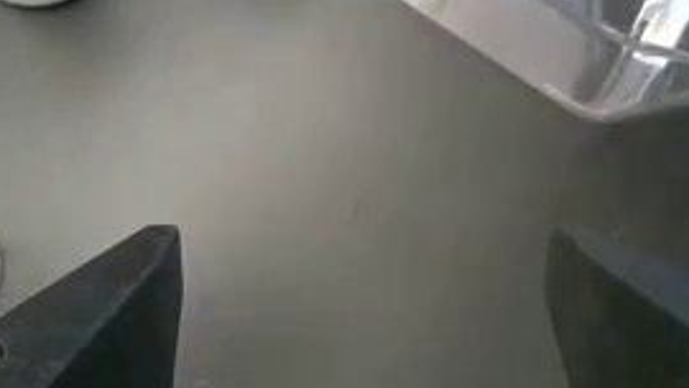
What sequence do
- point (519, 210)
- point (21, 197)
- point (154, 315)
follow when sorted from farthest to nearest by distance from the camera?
point (519, 210) > point (21, 197) > point (154, 315)

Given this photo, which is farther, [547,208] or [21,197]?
[547,208]

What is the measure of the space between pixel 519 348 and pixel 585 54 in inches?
4.67

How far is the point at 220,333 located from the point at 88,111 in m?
0.10

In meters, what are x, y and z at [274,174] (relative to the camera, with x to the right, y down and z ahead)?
(-0.028, -0.008, 0.330)

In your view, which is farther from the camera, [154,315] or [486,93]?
[486,93]

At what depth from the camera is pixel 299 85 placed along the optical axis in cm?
33.6

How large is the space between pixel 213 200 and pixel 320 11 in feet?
0.30

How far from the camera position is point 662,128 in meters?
0.36

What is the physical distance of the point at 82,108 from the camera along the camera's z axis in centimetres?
32.0

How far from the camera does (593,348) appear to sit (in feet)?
0.32

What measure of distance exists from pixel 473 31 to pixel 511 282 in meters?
0.10

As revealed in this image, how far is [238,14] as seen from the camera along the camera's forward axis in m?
0.34

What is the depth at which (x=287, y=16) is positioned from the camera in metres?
0.34

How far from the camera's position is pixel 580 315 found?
101 millimetres

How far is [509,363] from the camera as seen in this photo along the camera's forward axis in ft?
1.11

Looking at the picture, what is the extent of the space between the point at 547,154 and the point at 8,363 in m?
0.31

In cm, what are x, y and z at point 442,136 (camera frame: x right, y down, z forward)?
(4.0, -2.4, 34.4)

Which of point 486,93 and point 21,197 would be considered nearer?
point 21,197

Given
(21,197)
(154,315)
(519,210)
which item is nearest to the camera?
(154,315)

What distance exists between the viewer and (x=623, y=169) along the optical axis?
356 millimetres

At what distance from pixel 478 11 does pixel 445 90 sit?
0.132ft

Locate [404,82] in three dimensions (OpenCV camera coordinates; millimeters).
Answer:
(25, -47, 344)
